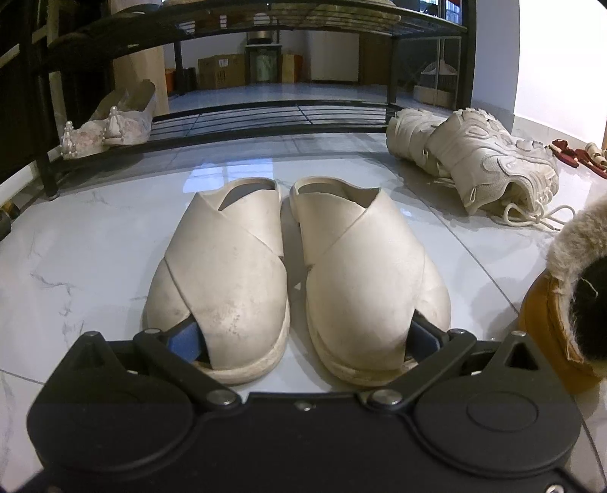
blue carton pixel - not visible
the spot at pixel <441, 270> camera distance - 22 cm
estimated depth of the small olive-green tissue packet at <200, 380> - no small olive-green tissue packet visible
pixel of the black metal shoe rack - <265, 116>
